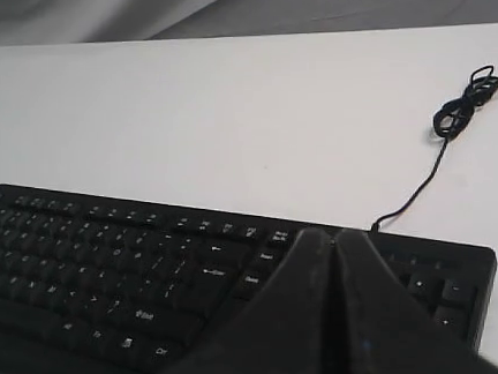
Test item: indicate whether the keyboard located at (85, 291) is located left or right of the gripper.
left

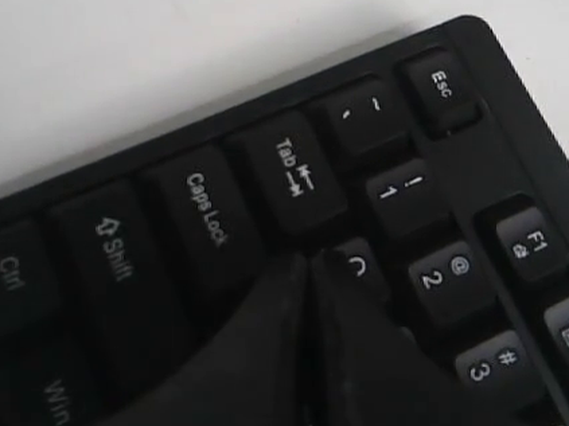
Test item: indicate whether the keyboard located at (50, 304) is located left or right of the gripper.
left

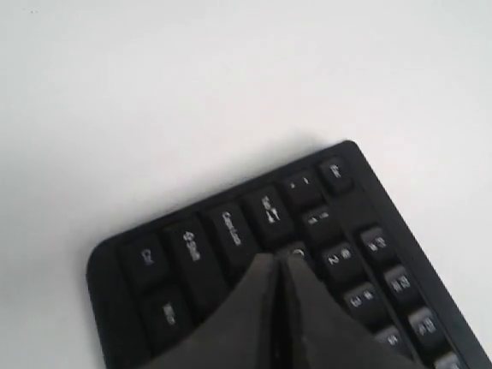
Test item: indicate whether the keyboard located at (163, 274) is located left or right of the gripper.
left

